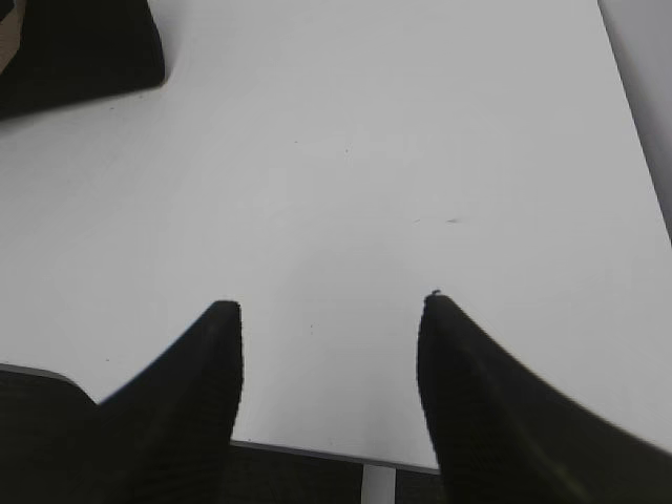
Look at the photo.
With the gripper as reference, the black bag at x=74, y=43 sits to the left.
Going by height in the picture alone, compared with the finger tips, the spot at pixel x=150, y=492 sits lower.
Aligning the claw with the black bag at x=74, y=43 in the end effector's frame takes 182 millimetres left and 42 millimetres up.
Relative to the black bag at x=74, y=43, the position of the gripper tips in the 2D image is lower.
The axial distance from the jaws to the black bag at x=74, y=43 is 305 millimetres.
